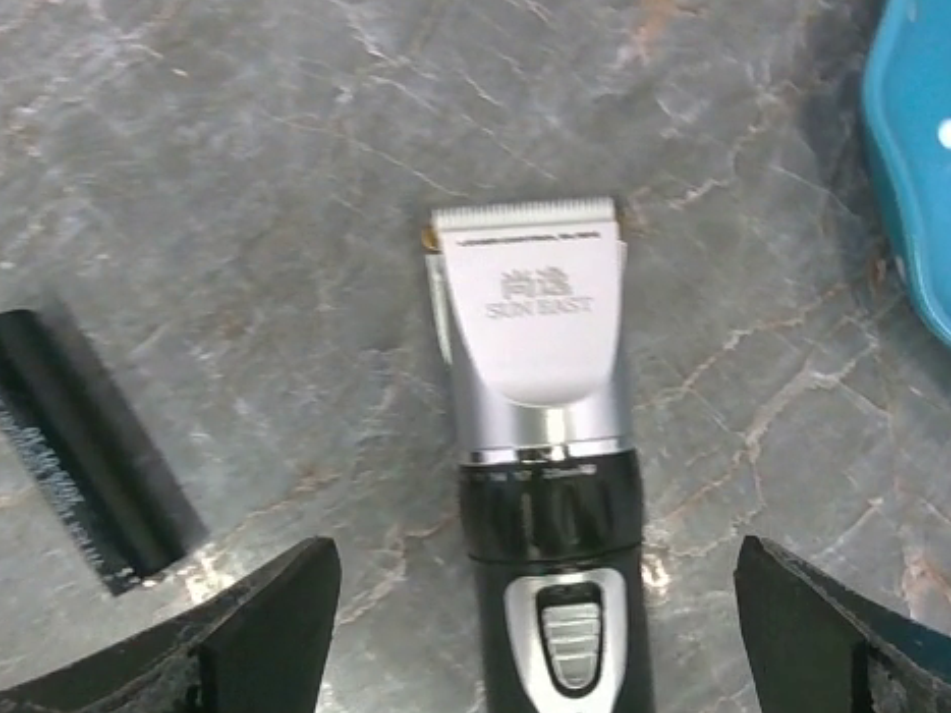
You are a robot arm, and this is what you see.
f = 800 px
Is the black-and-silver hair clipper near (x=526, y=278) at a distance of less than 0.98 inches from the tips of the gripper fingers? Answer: No.
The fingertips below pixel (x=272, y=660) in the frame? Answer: No.
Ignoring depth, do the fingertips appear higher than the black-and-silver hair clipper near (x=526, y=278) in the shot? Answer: No.
